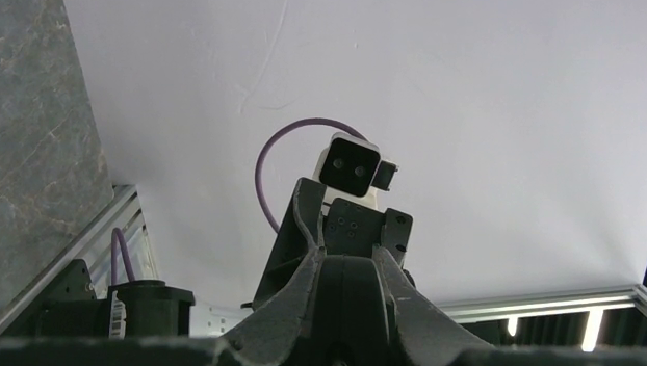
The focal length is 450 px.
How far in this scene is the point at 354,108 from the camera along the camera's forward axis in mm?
704

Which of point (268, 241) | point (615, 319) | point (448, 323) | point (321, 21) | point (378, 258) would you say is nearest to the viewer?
point (448, 323)

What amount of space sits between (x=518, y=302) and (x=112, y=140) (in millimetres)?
777

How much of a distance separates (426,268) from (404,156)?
0.230 metres

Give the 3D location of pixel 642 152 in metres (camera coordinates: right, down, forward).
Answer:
(0.559, -0.054, 0.744)

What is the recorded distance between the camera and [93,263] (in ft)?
1.936

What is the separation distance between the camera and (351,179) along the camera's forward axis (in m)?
0.361

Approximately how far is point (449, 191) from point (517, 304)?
0.932ft

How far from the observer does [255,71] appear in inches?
26.71

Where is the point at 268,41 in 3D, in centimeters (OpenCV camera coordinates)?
(-7.8, -20.5, 66.3)

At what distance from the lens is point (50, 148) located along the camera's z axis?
0.523 metres

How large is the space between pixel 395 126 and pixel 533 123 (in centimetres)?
23.0

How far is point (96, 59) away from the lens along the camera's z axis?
65.8 centimetres

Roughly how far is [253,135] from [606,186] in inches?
24.63

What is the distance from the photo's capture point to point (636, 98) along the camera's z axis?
707mm

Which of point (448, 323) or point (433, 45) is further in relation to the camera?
point (433, 45)

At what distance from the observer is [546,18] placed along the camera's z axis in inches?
25.91

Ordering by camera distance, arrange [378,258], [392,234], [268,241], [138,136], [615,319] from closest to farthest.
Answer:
1. [378,258]
2. [392,234]
3. [138,136]
4. [268,241]
5. [615,319]

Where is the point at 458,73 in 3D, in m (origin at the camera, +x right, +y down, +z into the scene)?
(0.209, -0.170, 0.686)

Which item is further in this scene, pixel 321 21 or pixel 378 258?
pixel 321 21

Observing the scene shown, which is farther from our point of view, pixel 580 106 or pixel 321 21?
pixel 580 106

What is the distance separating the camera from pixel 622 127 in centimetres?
72.6

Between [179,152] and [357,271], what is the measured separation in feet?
2.194
